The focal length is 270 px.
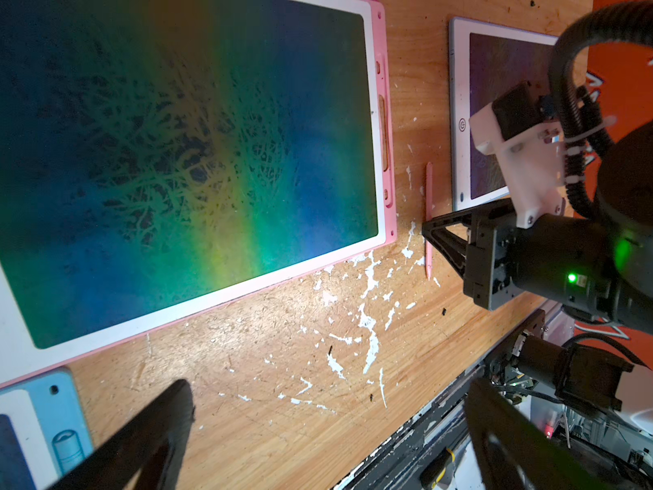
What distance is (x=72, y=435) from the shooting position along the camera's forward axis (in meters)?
0.152

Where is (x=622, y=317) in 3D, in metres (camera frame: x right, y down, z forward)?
(0.182, 0.042, 0.169)

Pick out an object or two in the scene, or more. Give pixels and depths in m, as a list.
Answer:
- pink-rimmed writing tablet (144, 169): 0.151 m

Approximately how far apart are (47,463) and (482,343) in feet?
1.519

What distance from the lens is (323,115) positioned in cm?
20.6

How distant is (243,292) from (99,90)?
13.0 cm

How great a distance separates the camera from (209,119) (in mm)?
164

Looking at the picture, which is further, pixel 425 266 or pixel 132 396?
pixel 425 266

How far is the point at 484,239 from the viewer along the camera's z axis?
0.210m

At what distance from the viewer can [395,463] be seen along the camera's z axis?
1.090 feet

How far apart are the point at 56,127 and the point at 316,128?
14.5 centimetres

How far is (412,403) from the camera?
333mm

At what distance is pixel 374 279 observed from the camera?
266 millimetres

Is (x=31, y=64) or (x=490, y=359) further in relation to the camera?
(x=490, y=359)

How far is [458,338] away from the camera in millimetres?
369

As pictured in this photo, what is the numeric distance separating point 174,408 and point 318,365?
0.169m

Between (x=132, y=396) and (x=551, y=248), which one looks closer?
(x=132, y=396)

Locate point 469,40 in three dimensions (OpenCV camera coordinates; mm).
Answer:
(150, -201, 283)
